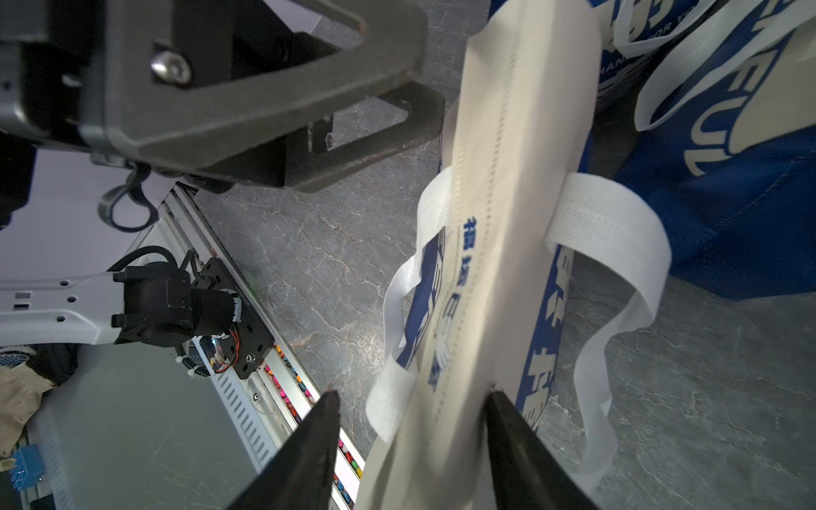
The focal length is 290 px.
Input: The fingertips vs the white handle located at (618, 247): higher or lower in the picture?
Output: Lower.
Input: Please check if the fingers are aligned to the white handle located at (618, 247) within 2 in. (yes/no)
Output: No.
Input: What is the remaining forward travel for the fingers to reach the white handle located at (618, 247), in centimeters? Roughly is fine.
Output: Approx. 2 cm.
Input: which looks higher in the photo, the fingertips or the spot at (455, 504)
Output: The fingertips.
